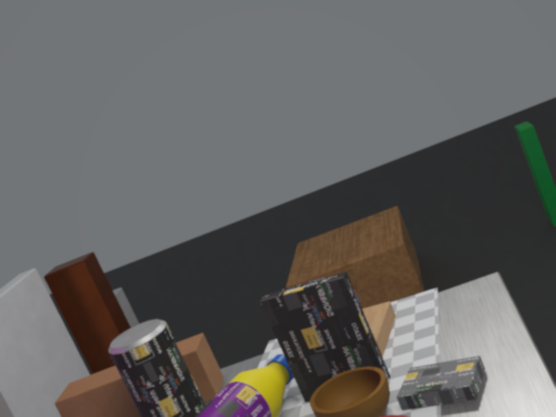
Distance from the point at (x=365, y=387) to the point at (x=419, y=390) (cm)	7 centimeters
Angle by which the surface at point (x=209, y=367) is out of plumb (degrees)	0°
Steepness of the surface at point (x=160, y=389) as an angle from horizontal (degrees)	90°
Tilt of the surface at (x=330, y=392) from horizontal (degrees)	82°
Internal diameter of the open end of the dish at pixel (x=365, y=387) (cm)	7 centimeters
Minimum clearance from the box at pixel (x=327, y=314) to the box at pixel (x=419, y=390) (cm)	3 centimeters
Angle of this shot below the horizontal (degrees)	11°
